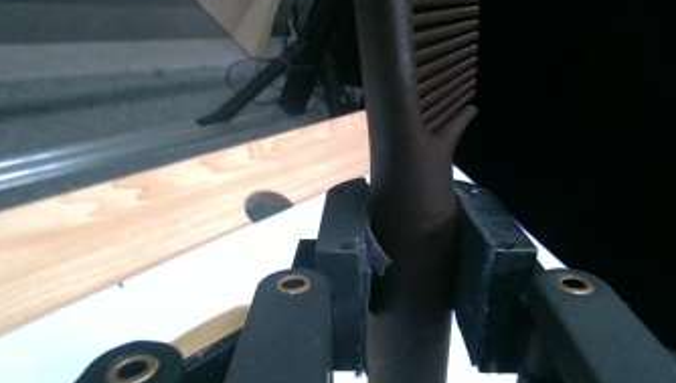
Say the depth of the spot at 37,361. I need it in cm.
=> Around 24.8 cm.
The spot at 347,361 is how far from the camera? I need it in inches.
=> Around 3.2 in.
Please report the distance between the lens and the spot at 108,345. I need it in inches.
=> Around 10.5 in.
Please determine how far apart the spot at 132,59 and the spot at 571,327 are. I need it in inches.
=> Around 70.4 in.
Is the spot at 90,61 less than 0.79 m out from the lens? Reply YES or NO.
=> NO.
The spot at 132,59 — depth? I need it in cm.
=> Around 160.7 cm.
